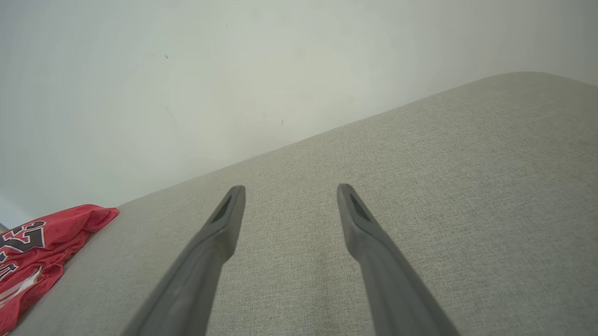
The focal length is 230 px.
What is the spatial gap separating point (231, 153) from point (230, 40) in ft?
0.936

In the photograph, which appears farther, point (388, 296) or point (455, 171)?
point (455, 171)

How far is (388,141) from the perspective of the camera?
12.64 inches

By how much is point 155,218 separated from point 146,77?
378mm

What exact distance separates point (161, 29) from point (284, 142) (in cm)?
38.0

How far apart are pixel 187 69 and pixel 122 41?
0.160 m

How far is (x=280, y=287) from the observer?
20.8 cm

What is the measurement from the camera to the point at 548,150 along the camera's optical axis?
0.692 ft

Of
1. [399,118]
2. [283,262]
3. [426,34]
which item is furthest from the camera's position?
[426,34]

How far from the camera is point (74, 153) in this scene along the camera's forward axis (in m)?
0.684

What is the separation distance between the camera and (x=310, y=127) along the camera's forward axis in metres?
0.605

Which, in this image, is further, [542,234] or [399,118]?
[399,118]

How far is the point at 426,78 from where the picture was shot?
1.712ft

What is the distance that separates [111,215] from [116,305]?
1.081ft

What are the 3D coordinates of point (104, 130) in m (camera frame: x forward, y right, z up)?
(0.638, -0.568, 0.160)

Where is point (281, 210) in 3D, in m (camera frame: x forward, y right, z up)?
(0.286, -0.024, -0.031)

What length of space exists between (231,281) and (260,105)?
463 millimetres

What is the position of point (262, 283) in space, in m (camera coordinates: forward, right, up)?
(0.218, -0.036, -0.094)

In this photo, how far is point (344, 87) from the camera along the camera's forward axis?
21.42 inches

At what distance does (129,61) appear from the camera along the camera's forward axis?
532 millimetres

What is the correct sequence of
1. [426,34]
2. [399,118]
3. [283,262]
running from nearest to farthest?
[283,262] → [399,118] → [426,34]

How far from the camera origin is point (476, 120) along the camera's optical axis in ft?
0.948

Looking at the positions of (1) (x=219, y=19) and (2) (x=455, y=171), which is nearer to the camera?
(2) (x=455, y=171)
